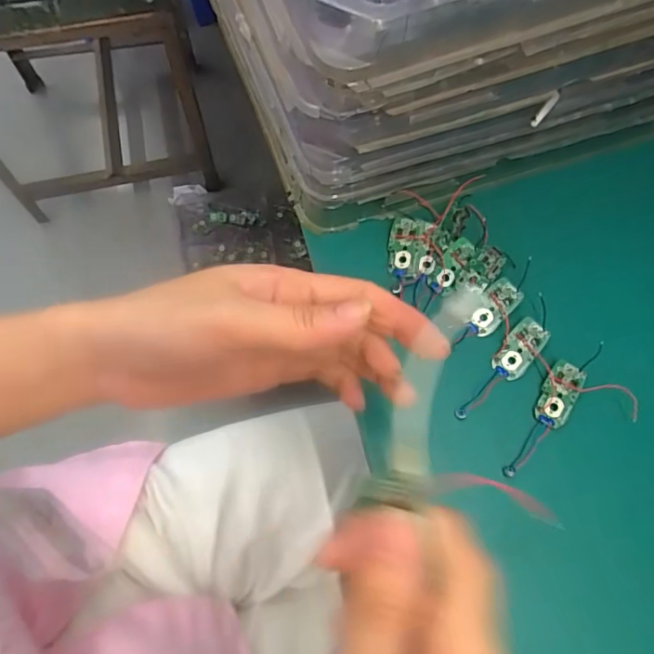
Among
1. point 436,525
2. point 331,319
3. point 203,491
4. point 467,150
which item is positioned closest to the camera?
point 436,525

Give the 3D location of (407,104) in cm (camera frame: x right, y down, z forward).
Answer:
(4.0, -11.1, 26.5)

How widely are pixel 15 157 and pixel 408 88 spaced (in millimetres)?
1591

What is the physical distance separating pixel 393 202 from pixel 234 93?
1.211 m

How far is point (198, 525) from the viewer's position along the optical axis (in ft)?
1.401

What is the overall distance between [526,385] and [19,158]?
5.364ft

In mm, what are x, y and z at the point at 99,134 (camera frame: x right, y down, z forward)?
(-623, -529, 1459)

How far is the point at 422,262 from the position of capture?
332 mm

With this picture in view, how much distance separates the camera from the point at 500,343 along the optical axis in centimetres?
31.5

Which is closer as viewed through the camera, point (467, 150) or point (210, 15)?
point (467, 150)

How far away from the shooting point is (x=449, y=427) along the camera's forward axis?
0.300m

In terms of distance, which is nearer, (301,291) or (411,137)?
(301,291)

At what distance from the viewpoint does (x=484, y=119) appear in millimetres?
296

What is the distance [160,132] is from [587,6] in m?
1.305

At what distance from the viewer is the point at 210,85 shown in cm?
138.1

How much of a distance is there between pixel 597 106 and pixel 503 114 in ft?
0.229

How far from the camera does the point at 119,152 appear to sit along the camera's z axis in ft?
4.913

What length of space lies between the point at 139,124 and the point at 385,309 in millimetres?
1358

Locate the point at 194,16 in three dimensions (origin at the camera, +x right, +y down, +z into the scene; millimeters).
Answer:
(-337, -791, 1355)

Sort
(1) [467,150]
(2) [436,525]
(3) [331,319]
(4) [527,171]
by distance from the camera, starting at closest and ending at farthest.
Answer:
(2) [436,525] → (3) [331,319] → (1) [467,150] → (4) [527,171]

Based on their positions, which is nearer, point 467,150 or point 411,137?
point 411,137

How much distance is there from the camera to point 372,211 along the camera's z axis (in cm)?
33.9

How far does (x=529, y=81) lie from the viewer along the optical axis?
0.284m
